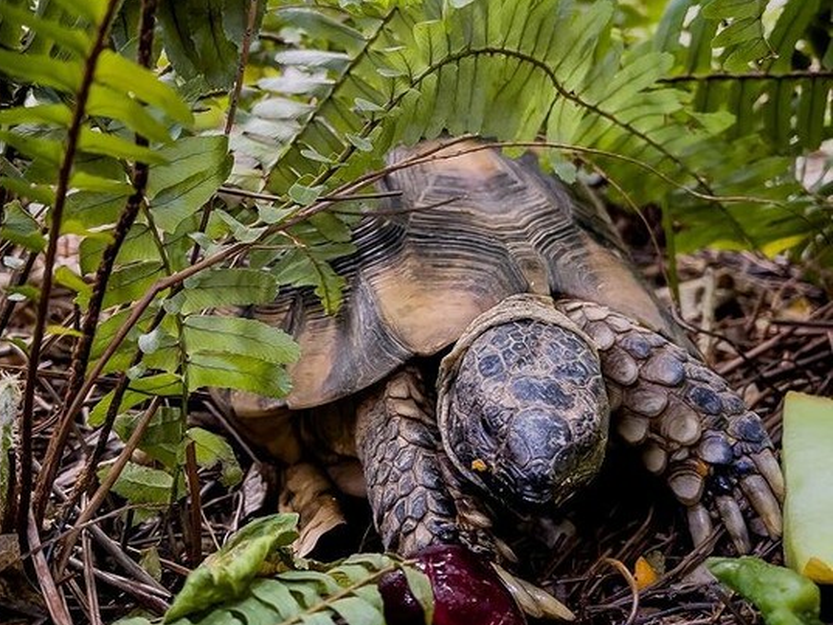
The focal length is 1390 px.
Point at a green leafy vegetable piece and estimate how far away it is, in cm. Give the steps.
Location: (233, 566)
Edge pixels: (165, 622), (295, 515)
Size in pixels = sqrt((295 - 165)^2 + (622 - 515)^2) = 168 px
True size: about 4.6 cm
Distance from the camera = focal length * true size / size in pixels = 1390 * 4.6 / 168 = 38.1 cm
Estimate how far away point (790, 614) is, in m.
0.374
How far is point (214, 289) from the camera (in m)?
0.429
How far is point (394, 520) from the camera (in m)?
0.499
